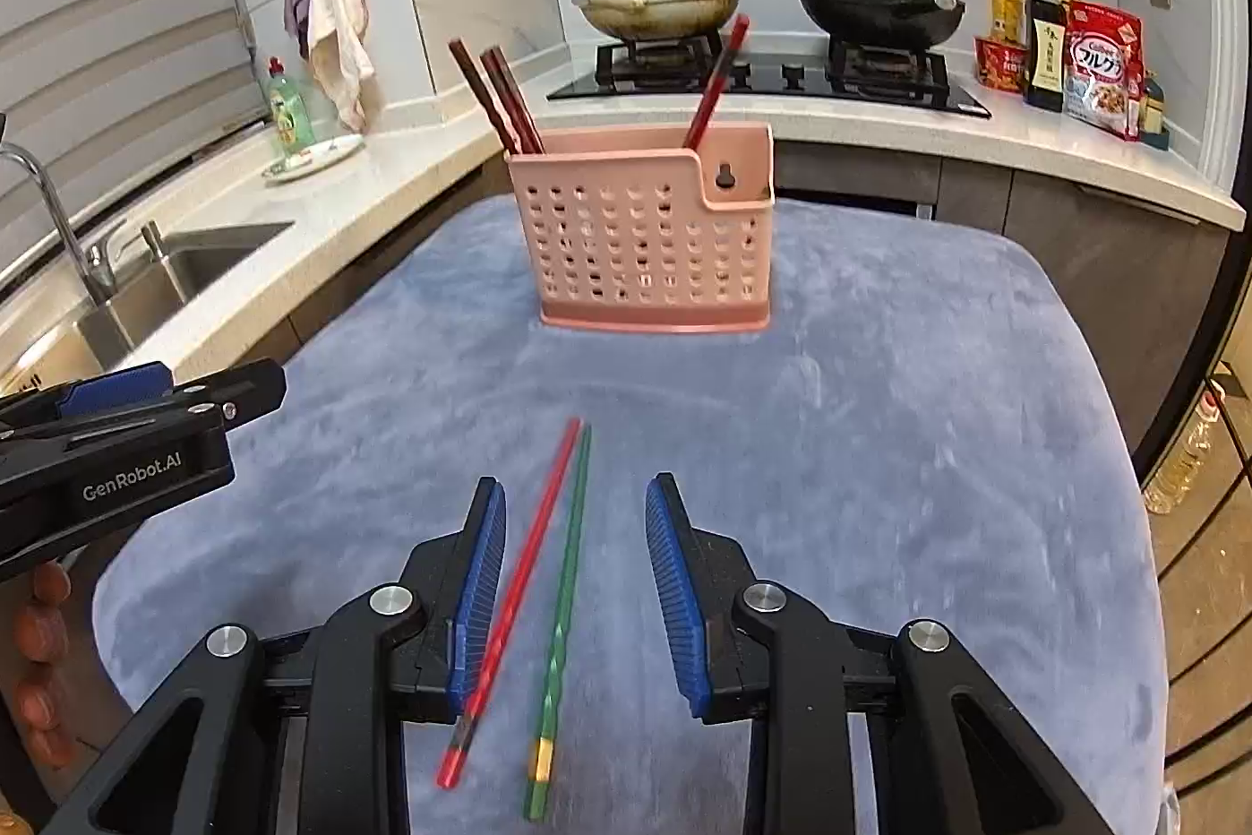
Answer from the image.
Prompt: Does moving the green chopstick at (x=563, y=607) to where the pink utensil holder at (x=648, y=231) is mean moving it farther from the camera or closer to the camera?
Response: Farther

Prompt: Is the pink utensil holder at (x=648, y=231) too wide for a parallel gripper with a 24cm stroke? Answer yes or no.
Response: No

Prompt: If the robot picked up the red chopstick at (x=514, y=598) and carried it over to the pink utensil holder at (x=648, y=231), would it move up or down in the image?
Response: Up

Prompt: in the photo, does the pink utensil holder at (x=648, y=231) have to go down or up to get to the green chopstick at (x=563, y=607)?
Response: Down

